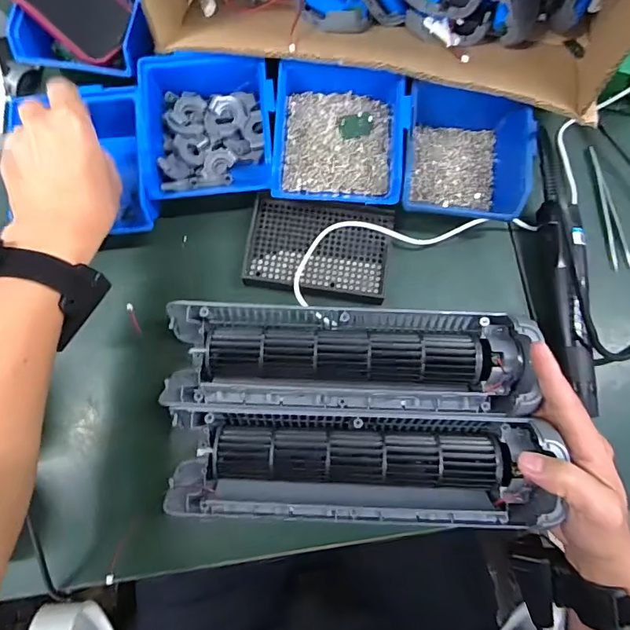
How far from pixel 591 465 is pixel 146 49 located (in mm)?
531

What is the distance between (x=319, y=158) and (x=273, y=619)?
47.5 cm

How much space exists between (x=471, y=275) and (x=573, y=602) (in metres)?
0.29

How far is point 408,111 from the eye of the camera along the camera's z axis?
1.366ft

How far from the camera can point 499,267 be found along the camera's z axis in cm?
45.1

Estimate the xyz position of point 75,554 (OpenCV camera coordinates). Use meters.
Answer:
(-0.208, 0.209, 0.403)

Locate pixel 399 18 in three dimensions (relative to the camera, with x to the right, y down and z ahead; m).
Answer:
(0.082, -0.289, 0.451)

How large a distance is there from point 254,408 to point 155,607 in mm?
313

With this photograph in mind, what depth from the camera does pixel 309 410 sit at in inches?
14.80

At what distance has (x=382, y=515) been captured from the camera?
1.191 feet

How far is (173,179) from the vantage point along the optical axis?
437 mm

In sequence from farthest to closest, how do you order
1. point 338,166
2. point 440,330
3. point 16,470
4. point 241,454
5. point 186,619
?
point 186,619
point 338,166
point 440,330
point 241,454
point 16,470

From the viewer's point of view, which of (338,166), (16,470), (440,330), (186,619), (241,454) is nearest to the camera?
(16,470)

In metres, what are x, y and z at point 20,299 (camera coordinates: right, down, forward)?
(-0.190, -0.010, 0.298)

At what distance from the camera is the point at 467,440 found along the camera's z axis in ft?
1.23

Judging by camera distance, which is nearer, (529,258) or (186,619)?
(529,258)

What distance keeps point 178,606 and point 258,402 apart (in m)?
0.30

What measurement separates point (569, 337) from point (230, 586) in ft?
1.41

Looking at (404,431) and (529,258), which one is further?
(529,258)

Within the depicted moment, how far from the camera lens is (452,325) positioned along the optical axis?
0.41 metres

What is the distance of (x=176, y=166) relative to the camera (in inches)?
17.99

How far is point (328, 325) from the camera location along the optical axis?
413 mm
